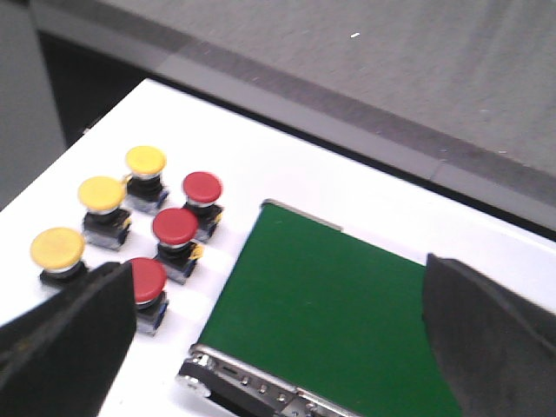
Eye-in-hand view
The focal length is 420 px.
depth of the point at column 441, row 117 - 52cm.
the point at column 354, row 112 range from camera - 52cm.
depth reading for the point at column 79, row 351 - 7cm.
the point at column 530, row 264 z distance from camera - 52cm.
